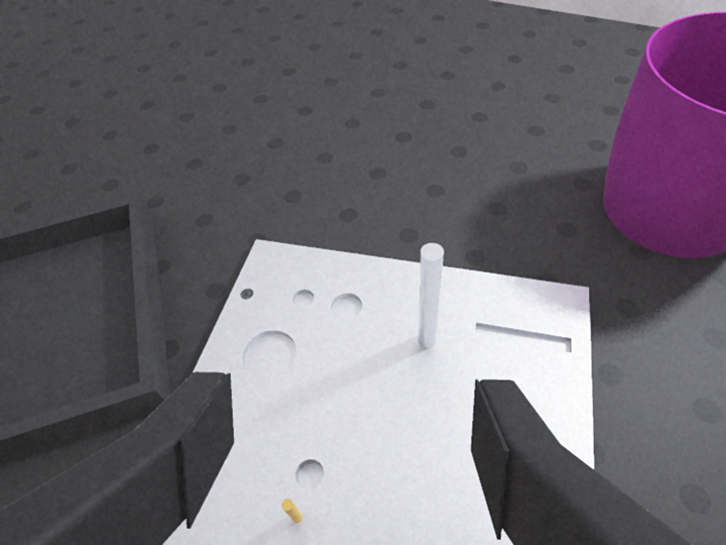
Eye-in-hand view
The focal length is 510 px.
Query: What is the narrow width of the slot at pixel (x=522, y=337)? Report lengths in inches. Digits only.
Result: 0.3
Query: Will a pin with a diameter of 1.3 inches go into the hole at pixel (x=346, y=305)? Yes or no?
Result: no
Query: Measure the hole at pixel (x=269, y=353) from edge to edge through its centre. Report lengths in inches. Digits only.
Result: 1.1
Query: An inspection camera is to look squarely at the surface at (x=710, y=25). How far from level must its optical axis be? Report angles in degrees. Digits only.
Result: 0
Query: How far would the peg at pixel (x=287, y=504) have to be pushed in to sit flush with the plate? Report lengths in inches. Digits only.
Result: 0.8
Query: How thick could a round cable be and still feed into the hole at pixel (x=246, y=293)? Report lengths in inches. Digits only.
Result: 0.3
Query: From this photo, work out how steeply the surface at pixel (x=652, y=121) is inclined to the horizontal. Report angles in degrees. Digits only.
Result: 89
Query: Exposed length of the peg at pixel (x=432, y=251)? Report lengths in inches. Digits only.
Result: 2.7
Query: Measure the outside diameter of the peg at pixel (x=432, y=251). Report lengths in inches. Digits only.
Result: 0.3
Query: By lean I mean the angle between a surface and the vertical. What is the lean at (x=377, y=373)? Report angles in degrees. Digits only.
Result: 90
